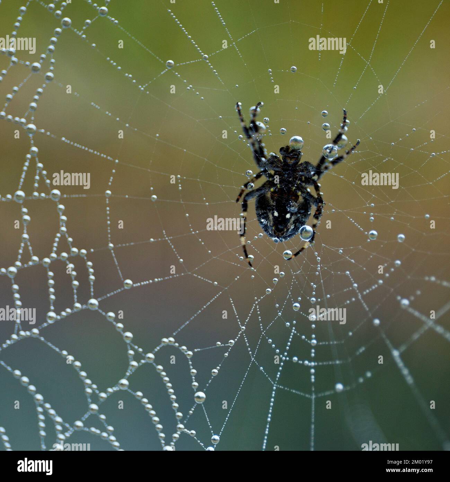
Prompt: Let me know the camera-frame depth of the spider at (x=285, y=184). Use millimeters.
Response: 79

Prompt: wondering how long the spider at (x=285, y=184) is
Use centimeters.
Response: 2

